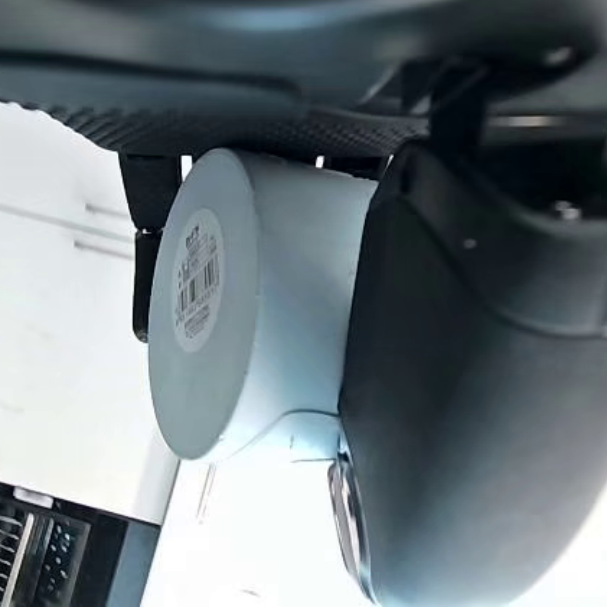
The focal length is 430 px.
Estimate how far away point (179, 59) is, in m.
0.048
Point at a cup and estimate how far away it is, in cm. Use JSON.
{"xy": [260, 303], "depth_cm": 6.9}
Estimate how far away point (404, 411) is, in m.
0.055
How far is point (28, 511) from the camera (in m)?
0.672
